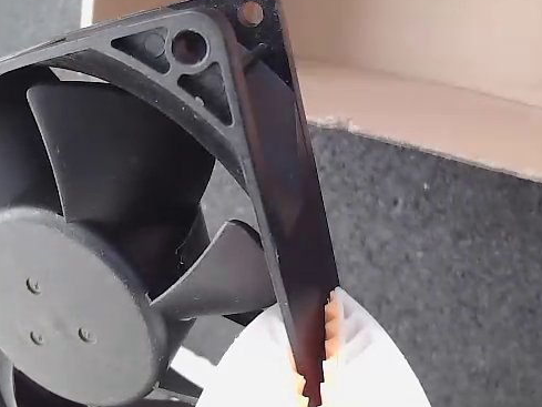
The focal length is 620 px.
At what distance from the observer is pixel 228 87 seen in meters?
0.10

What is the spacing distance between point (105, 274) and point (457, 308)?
16.0 centimetres

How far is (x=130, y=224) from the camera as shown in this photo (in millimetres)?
132

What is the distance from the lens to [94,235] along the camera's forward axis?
127 mm

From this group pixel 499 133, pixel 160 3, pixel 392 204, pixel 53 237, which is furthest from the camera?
pixel 392 204

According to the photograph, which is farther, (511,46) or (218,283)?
(511,46)

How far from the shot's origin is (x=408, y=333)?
252 millimetres

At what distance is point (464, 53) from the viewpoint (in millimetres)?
208

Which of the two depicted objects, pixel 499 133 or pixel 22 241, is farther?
pixel 499 133

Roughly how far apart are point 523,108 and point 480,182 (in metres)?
0.04

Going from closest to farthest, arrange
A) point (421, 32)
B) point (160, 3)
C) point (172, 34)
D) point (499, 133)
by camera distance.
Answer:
point (172, 34), point (499, 133), point (160, 3), point (421, 32)

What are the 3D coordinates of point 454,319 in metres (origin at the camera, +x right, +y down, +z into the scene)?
(0.075, 0.048, 0.239)

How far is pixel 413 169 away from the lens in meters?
0.23

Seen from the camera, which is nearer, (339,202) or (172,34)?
(172,34)

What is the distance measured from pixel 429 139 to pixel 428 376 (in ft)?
0.47

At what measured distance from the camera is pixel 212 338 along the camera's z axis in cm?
31.6

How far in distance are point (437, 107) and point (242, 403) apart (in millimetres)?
112

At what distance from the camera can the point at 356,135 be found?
24.1 cm

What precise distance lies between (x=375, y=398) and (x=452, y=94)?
12.5 centimetres

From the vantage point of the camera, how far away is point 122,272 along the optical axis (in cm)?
12.6

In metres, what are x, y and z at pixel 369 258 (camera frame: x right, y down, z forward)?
(0.041, 0.023, 0.253)

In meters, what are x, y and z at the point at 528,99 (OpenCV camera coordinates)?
(0.091, -0.038, 0.199)

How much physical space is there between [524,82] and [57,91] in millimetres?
158
